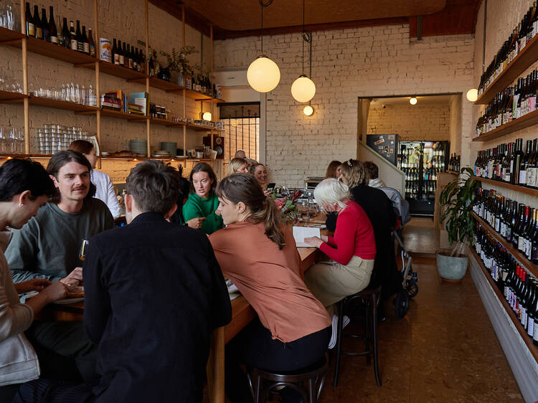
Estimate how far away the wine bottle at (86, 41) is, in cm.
497.3
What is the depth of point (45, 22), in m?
4.61
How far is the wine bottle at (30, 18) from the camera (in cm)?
423.8
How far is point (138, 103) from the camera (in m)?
5.95
